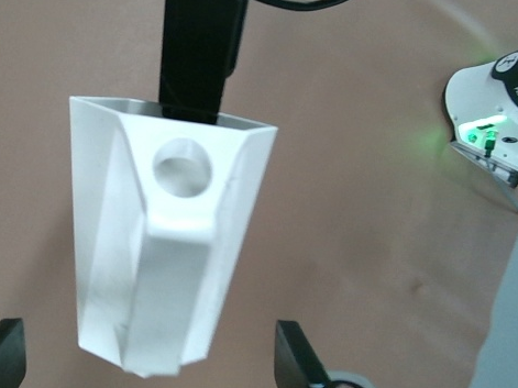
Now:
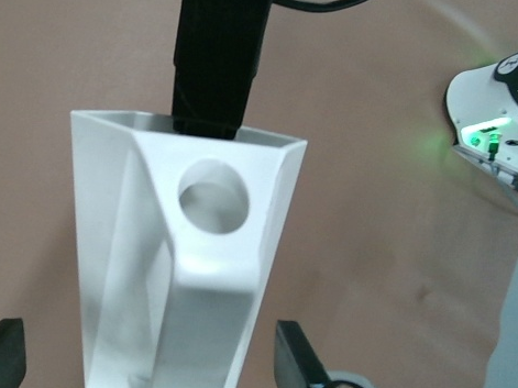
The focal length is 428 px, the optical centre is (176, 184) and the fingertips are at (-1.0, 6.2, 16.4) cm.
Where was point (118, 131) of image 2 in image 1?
[107, 113]
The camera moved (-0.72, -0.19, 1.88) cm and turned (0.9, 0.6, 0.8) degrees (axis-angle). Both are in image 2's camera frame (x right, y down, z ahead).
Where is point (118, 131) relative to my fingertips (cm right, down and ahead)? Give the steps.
In image 1: (107, 113)
Lens distortion: too large to triangulate
Estimated depth ≈ 16.6 cm
Right of the camera = (x - centre x) · depth / focal length = (118 - 176) · 16.6 / 428 = -2.2 cm
Down from the camera = (y - centre y) · depth / focal length = (131 - 184) · 16.6 / 428 = -2.1 cm
From the fingertips = (right, down, depth) - fingertips = (-2.2, -2.1, 16.6) - (-1.0, 6.2, 16.4) = (-1.2, -8.3, 0.2) cm
Would the fingertips close on that exact spot? no
